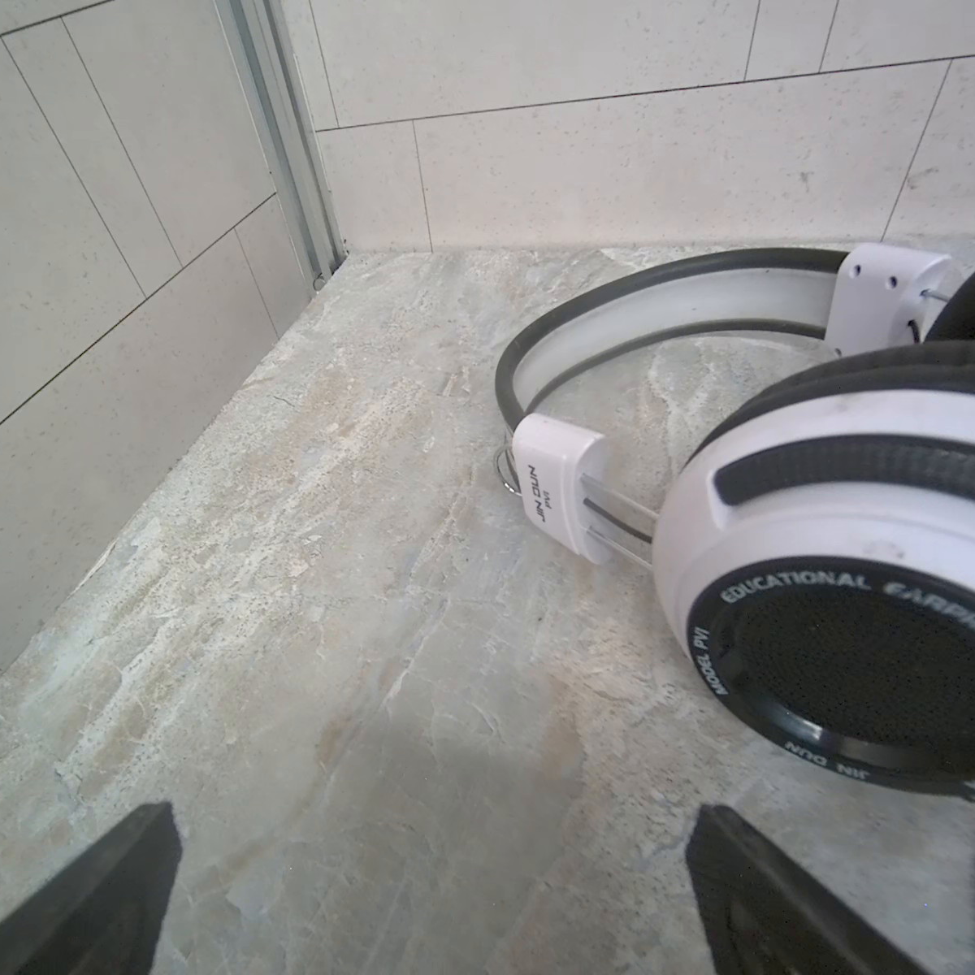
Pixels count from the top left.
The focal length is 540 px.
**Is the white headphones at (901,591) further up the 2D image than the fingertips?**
Yes.

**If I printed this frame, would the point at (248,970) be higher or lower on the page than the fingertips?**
In the frame, the point at (248,970) appears lower than the fingertips.

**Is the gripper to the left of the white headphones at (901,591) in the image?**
yes

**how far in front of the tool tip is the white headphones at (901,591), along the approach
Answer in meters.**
The white headphones at (901,591): 0.02 m.

